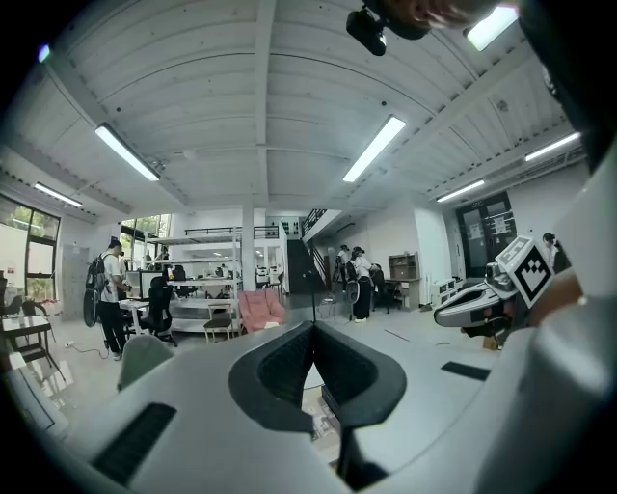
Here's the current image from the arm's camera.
Input: Would you say pixel (322, 238) is behind pixel (250, 256), depth-wise, from the camera's view?
Output: Yes
Input: I want to know how far pixel (427, 189) is from the camera. In cm, please.
Output: 306 centimeters
Input: Give me the range from the camera to pixel (420, 188). In cm, please.
Output: 304 centimeters
